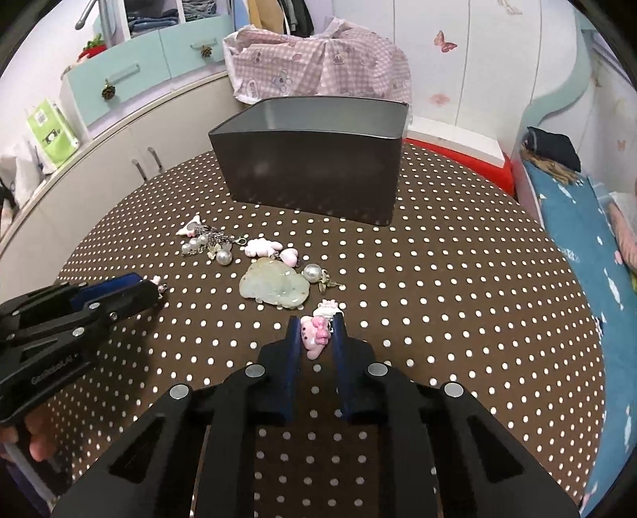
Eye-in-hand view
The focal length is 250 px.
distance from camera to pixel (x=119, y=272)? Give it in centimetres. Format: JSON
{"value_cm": 17.5}
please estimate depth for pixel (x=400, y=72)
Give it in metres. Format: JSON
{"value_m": 0.863}
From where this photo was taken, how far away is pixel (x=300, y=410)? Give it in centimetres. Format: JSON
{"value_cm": 10.4}
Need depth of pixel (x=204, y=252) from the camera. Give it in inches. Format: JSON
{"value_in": 6.9}
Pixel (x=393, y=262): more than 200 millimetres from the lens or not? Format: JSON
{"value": false}
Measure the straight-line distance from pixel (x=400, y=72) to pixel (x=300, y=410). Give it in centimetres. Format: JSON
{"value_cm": 132.9}
